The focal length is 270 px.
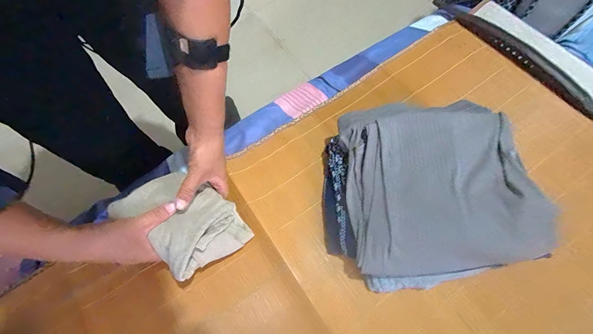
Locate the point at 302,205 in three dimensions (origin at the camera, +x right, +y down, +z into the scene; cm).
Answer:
(1.1, 7.3, 52.2)

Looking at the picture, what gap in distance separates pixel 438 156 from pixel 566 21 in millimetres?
620

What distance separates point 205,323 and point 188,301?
44 millimetres

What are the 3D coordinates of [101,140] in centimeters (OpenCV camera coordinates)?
(-44.1, -6.0, 61.8)

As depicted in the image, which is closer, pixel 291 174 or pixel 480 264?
pixel 480 264

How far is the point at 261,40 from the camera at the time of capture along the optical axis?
1.289m

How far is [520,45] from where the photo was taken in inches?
25.35

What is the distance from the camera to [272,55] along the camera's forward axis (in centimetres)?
129.5

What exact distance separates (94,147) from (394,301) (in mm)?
686

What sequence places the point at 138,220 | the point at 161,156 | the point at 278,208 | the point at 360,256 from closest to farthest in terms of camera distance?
the point at 138,220, the point at 360,256, the point at 278,208, the point at 161,156

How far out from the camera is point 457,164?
42.5 centimetres

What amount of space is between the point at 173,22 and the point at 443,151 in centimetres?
41.6

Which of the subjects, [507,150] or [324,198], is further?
[324,198]

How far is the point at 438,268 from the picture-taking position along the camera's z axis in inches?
16.44

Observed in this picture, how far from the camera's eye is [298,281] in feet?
1.486

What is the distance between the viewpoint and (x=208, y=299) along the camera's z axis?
18.18 inches

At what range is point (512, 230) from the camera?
1.276 feet

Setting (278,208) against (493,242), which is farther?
(278,208)

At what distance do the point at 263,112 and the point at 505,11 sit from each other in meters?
0.696

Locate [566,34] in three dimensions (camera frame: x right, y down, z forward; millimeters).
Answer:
(709, -348, 719)

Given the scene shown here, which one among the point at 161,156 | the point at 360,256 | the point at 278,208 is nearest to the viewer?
the point at 360,256

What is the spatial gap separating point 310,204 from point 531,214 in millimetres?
334

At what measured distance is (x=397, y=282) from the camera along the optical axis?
44.2cm
